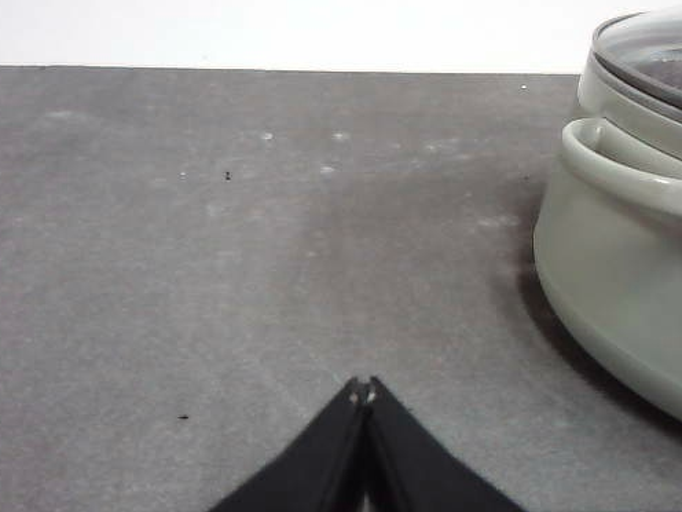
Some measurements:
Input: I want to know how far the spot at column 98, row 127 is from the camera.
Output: approximately 55.2 cm
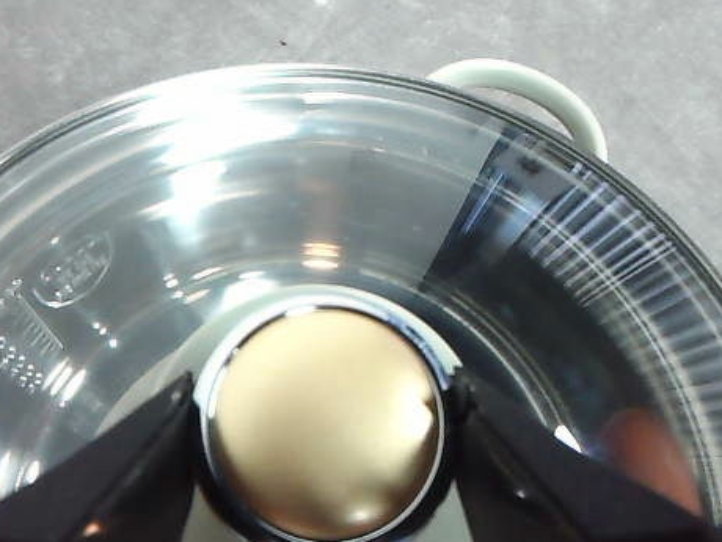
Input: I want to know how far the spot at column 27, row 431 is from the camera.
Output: approximately 20.7 cm
